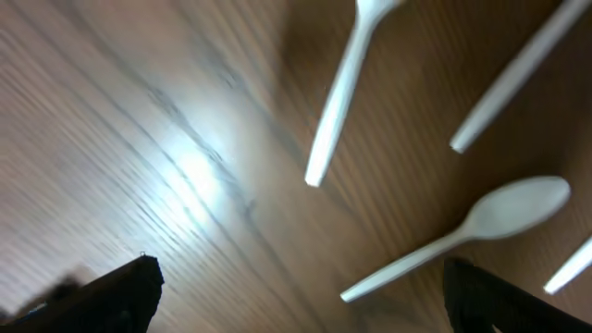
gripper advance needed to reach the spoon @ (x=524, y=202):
10 centimetres
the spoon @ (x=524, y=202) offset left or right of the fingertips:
16 centimetres right
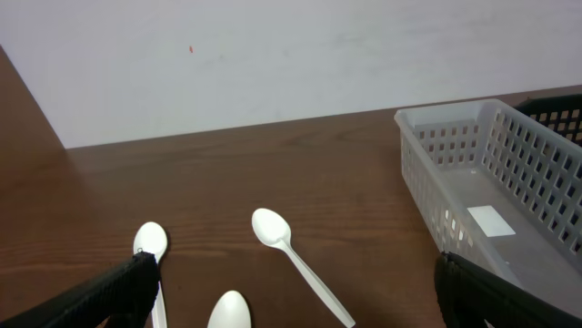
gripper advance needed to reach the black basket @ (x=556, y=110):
27 centimetres
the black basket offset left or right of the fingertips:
31 centimetres right
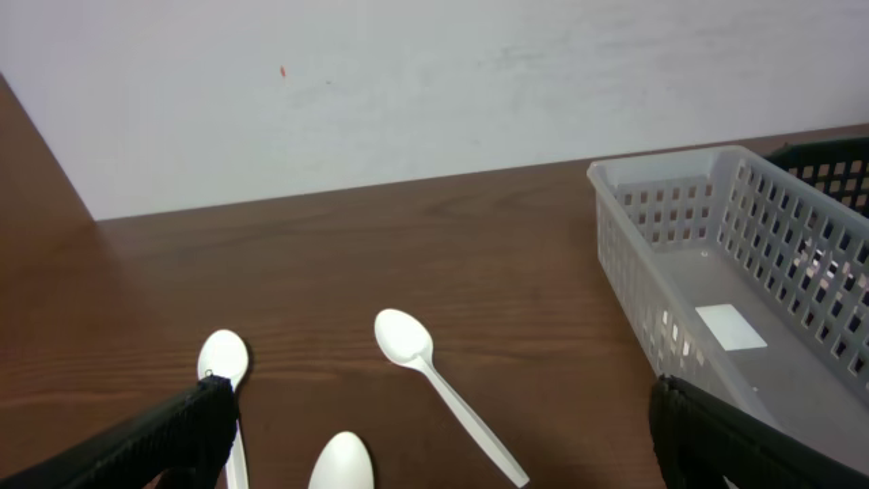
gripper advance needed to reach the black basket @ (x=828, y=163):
27 centimetres
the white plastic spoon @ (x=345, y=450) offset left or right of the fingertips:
5 centimetres left
